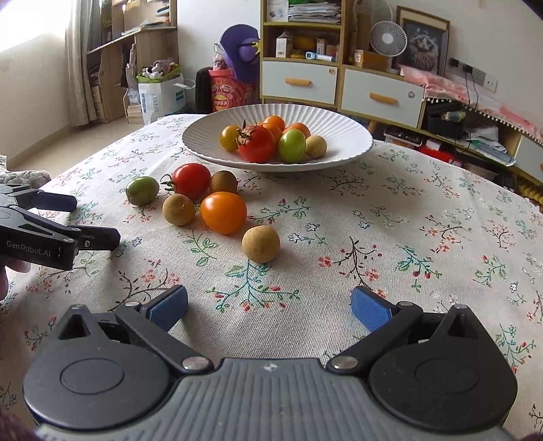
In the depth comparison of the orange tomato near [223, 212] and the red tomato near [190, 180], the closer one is the orange tomato.
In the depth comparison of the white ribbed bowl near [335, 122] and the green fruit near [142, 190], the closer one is the green fruit.
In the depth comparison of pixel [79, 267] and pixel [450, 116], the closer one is pixel [79, 267].
